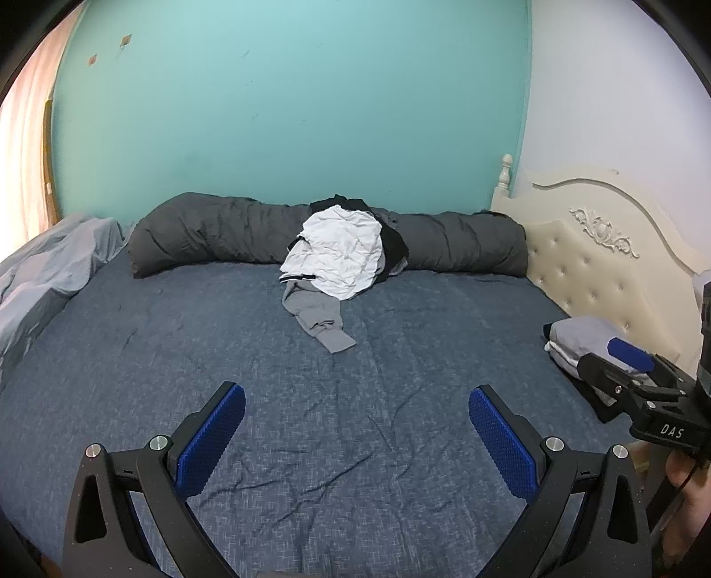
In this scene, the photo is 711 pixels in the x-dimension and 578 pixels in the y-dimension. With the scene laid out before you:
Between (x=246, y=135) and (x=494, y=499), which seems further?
(x=246, y=135)

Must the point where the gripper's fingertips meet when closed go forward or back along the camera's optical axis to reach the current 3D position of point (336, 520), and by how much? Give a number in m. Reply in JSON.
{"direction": "forward", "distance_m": 0.210}

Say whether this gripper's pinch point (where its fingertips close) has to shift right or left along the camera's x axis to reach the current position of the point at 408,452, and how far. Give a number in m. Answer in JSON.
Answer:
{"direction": "right", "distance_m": 0.100}

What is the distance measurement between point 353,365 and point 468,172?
1227 mm

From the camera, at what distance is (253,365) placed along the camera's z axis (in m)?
0.60

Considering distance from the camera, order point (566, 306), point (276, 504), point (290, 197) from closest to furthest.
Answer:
point (276, 504)
point (566, 306)
point (290, 197)

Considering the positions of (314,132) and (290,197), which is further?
(290,197)

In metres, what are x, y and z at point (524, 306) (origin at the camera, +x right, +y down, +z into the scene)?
(0.681, 0.011, 0.969)

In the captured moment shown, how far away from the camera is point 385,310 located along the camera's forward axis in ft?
2.85

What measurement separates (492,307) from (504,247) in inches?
12.69

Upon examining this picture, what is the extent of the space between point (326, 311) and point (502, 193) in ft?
4.00

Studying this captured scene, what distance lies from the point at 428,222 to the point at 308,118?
0.74m

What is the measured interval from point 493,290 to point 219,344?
1.03 meters

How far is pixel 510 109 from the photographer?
1072 mm

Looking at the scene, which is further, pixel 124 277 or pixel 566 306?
pixel 566 306

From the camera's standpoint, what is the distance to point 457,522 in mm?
337

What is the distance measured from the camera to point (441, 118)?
110.8 centimetres

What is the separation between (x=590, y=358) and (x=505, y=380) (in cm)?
26.4

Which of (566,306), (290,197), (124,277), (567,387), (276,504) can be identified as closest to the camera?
(276,504)

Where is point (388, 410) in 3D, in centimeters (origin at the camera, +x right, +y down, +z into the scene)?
(6.6, 22.4, 54.8)

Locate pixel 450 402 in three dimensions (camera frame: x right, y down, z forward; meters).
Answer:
(0.216, 0.228, 0.582)

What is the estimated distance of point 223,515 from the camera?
304 mm

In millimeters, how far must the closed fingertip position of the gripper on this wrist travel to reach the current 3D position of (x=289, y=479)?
400

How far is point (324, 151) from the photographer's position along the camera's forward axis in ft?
3.76

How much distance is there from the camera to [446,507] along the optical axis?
0.37 meters

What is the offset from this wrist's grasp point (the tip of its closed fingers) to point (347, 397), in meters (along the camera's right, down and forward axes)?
(-0.020, 0.165, 0.435)

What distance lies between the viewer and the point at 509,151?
1.22 metres
